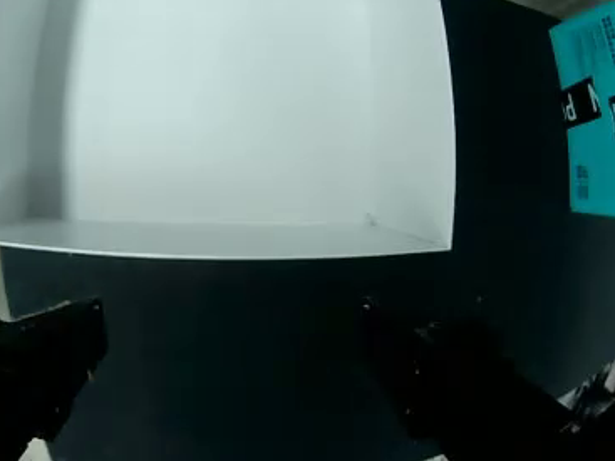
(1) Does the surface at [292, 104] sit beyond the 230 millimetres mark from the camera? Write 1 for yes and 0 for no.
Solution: 1
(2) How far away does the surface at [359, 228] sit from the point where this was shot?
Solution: It's roughly 340 millimetres from the lens.
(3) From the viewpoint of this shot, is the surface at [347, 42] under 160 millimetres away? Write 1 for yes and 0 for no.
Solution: 0
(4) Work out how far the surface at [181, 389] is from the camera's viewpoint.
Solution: Close to 355 millimetres.
